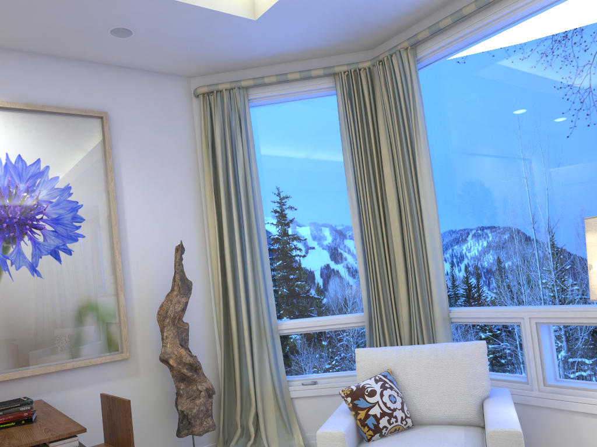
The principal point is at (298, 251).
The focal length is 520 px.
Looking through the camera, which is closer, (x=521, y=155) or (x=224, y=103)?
(x=521, y=155)

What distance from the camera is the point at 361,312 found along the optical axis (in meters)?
3.34

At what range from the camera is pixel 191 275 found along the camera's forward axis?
331 centimetres

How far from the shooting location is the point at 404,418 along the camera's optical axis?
2.33 m

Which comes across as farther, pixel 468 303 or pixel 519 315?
pixel 468 303

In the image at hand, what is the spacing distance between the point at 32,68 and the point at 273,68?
1.42m

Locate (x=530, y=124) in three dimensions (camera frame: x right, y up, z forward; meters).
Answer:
(1.17, 0.64, 2.59)

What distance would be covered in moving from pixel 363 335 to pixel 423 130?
1.31 metres

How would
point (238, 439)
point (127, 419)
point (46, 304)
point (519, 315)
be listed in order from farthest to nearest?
point (238, 439) > point (46, 304) > point (519, 315) > point (127, 419)

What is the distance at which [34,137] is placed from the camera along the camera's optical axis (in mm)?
2835

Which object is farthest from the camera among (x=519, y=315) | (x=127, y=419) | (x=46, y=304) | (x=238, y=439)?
(x=238, y=439)

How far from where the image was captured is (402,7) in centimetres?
282

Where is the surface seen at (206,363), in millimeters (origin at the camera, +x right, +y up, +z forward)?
(-589, -721, 3311)

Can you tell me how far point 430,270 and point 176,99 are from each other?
6.41ft

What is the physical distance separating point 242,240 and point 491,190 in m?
1.53

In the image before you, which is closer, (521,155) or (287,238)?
(521,155)

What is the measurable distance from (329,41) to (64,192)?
70.5 inches

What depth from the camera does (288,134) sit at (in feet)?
11.3

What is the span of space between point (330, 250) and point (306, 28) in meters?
1.35

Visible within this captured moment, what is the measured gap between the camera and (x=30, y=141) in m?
2.82

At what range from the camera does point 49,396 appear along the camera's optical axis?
276 centimetres

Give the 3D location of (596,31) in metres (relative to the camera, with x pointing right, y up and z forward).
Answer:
(1.34, 0.99, 2.32)

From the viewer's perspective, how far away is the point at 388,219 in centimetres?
323
